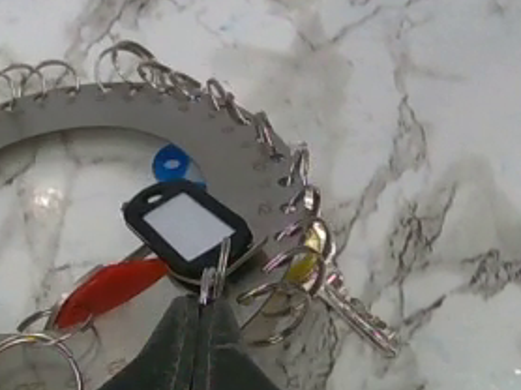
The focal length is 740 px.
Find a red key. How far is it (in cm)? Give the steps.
Location: (120, 282)
Edges: (54, 320), (157, 258)
Apparent size = sqrt((157 - 54)^2 + (320 - 258)^2) = 120 px
Actual size ≈ 2.9 cm
Distance = focal length * actual size / apparent size = 740 * 2.9 / 120 = 17.9 cm
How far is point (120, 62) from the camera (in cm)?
27.2
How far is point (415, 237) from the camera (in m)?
0.236
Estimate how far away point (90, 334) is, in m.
0.176
